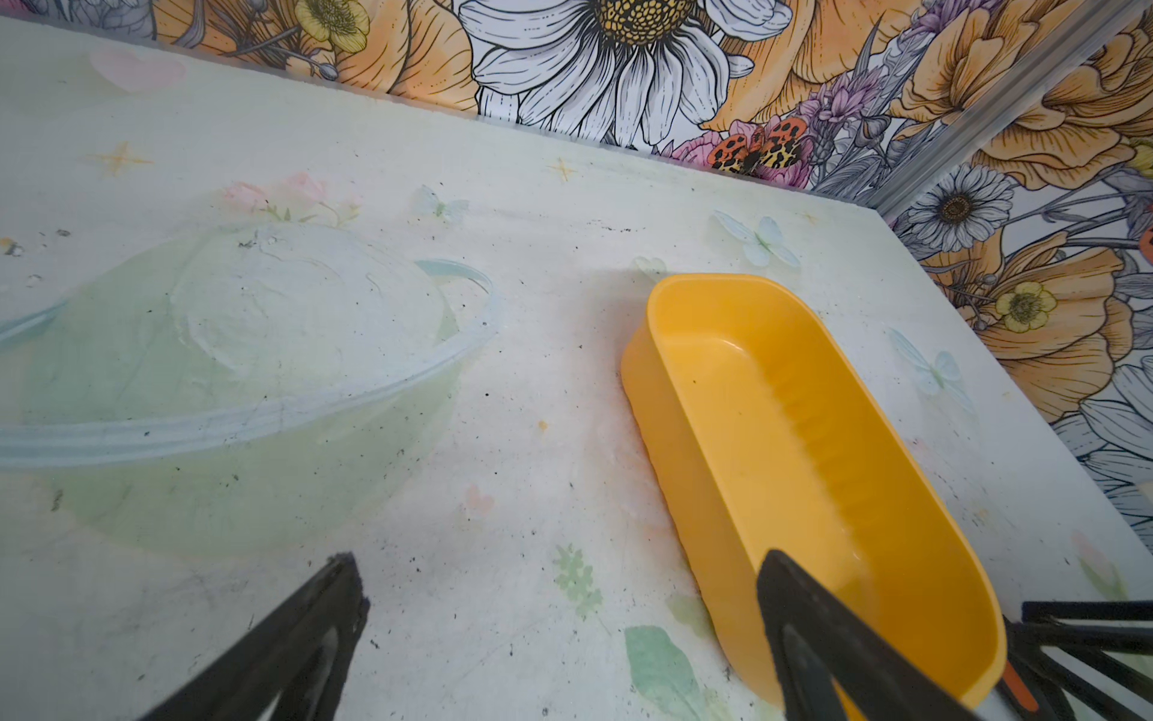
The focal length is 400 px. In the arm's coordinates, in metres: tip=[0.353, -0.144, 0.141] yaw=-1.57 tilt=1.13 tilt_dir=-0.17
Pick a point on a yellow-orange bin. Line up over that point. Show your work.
Yellow-orange bin: pixel (782, 461)
Going straight down, the gripper lands at: (471, 628)
Offset right in the picture ≈ 0.224 m
Offset up in the picture ≈ 0.102 m
Picture right, in the arm's axes = (cos(yaw), sin(yaw)) = (cos(-1.57), sin(-1.57)) = (0.001, -1.000)
Picture up, in the arm's axes = (-sin(yaw), cos(yaw)) = (1.000, 0.001)
Move = offset right × picture right + offset up × picture up = 0.224 × (0.001, -1.000) + 0.102 × (1.000, 0.001) = (0.102, -0.224) m
Goal = tip + move = (0.353, -0.144) + (0.102, -0.224) = (0.455, -0.368) m
Length of the move = √(0.102² + (-0.224)²) = 0.246 m
Lined up to begin with (within 0.02 m)? 0.246 ≥ 0.02, so no
